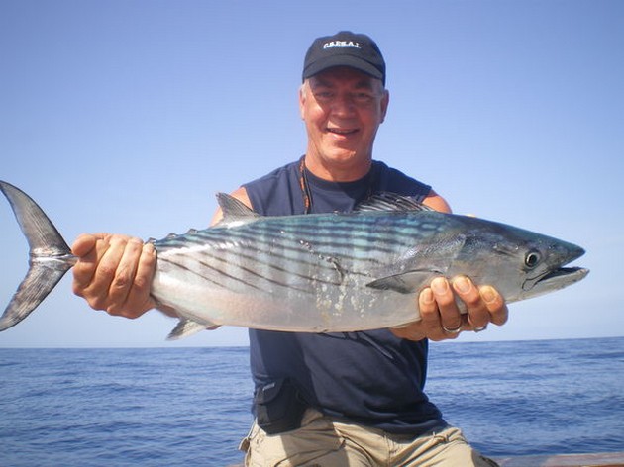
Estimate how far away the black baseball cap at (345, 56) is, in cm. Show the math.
Endpoints: (303, 61), (385, 64)
True size ≈ 15.8 cm
Size in the image = √((385 − 303)² + (64 − 61)²) = 82 px
Focal length ≈ 650 px
Depth = focal length × true size / size in the image = 650 × 15.8 / 82 = 125.2 cm
